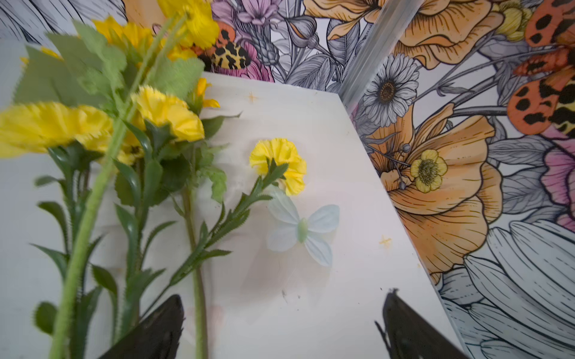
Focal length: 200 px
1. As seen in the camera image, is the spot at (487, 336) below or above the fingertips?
In the camera image, the spot at (487, 336) is below the fingertips.
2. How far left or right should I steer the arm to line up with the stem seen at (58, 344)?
5.3 in to the left to line up with the stem seen at (58, 344).
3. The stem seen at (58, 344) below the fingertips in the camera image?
Yes.
